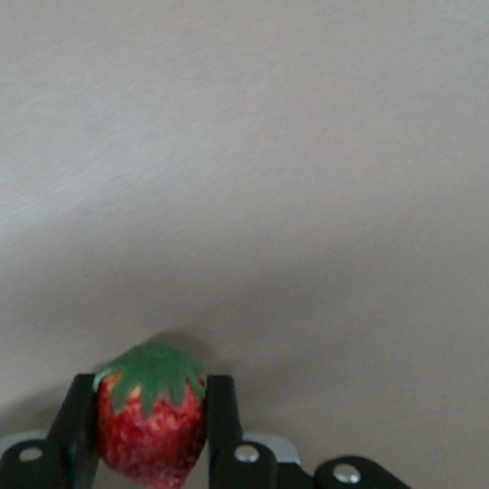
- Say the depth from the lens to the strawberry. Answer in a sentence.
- It's 13.1 cm away.
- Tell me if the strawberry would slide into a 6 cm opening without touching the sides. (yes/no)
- yes
